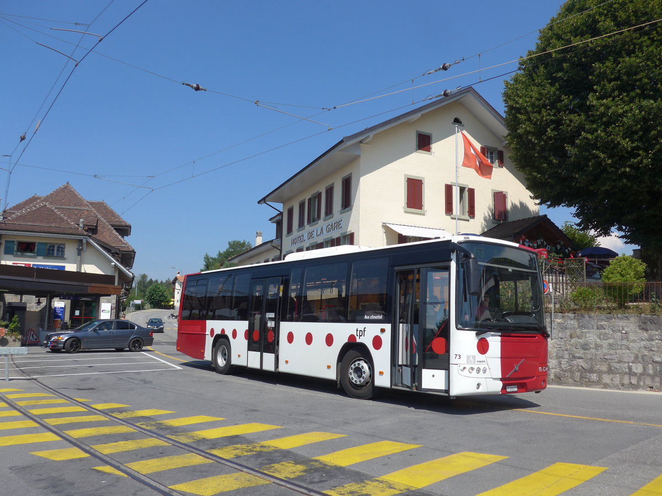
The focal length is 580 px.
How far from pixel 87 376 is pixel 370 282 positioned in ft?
31.4

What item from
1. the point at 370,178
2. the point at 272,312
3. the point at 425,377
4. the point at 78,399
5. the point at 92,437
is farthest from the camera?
the point at 370,178

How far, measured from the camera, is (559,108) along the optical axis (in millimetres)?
23953

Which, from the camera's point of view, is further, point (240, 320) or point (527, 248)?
point (240, 320)

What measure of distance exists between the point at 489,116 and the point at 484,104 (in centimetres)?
72

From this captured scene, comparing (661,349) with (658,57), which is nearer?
(661,349)

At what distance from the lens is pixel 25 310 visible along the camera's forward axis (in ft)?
125

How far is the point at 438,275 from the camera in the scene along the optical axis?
10.4 meters

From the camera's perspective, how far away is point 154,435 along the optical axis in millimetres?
8102

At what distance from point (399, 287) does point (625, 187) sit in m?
14.9

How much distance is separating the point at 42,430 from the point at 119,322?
20.0 metres

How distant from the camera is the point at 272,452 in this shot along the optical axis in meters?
7.10

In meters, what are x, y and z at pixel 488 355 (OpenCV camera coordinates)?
(2.71, 1.85, 9.97)

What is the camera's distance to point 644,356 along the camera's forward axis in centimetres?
1548

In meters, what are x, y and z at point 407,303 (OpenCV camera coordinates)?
(1.45, 1.06, 10.95)

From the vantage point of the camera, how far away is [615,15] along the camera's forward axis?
73.0 feet

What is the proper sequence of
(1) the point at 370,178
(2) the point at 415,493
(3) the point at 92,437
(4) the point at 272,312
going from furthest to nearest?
(1) the point at 370,178
(4) the point at 272,312
(3) the point at 92,437
(2) the point at 415,493

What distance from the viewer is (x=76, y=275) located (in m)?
31.7

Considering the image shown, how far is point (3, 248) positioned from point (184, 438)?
127 ft

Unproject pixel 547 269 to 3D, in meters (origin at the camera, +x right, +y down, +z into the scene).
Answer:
(6.74, 0.68, 18.03)

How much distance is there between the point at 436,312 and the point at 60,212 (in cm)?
4313

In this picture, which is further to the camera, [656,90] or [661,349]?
[656,90]

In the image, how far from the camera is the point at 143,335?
28.1 metres
